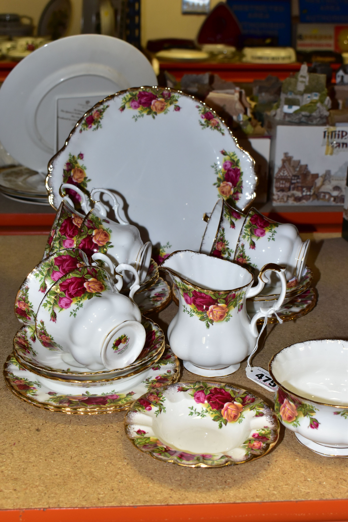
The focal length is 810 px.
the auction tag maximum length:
3.6 centimeters
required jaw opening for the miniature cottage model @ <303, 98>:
7.9 centimeters
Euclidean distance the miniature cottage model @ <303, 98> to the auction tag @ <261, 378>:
50.0 centimeters
